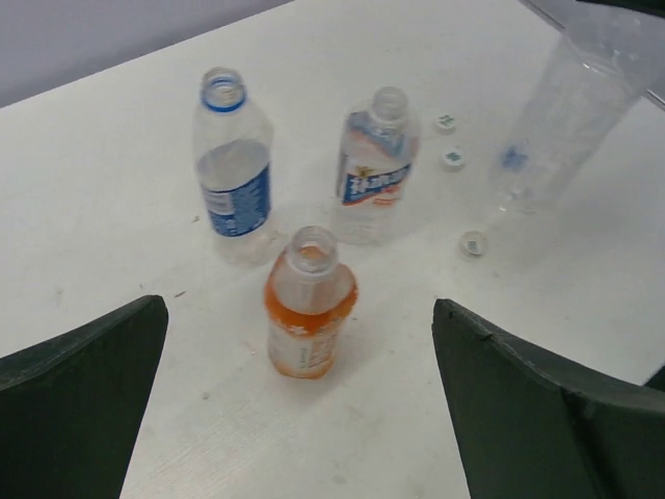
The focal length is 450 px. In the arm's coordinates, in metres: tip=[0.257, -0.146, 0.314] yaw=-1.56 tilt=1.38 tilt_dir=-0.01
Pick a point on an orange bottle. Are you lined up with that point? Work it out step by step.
Orange bottle: pixel (311, 290)
Where the gripper would land if lowered straight down: (281, 427)
Error right in the image ≈ 0.013 m
Error up in the image ≈ 0.054 m
Image right, in the arm's axes = (cos(yaw), sin(yaw)) = (cos(-1.56), sin(-1.56)) = (0.011, -1.000)
Image up, in the arm's axes = (-sin(yaw), cos(yaw)) = (1.000, 0.011)
Move = error right × image right + error up × image up = 0.013 × (0.011, -1.000) + 0.054 × (1.000, 0.011) = (0.054, -0.012) m
Target = tip + move = (0.257, -0.146) + (0.054, -0.012) = (0.311, -0.158) m
Length of the move = √(0.054² + (-0.012)²) = 0.055 m
Lined up (within 0.02 m)? 0.055 ≥ 0.02, so no
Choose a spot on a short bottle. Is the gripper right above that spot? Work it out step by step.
Short bottle: pixel (381, 125)
Where the gripper would land if lowered straight down: (281, 427)
Error right in the image ≈ 0.069 m
Error up in the image ≈ 0.206 m
Image right, in the arm's axes = (cos(yaw), sin(yaw)) = (cos(-1.56), sin(-1.56)) = (0.011, -1.000)
Image up, in the arm's axes = (-sin(yaw), cos(yaw)) = (1.000, 0.011)
Move = error right × image right + error up × image up = 0.069 × (0.011, -1.000) + 0.206 × (1.000, 0.011) = (0.207, -0.067) m
Target = tip + move = (0.257, -0.146) + (0.207, -0.067) = (0.464, -0.213) m
Length of the move = √(0.207² + (-0.067)²) = 0.218 m
Lined up (within 0.02 m)? 0.218 ≥ 0.02, so no
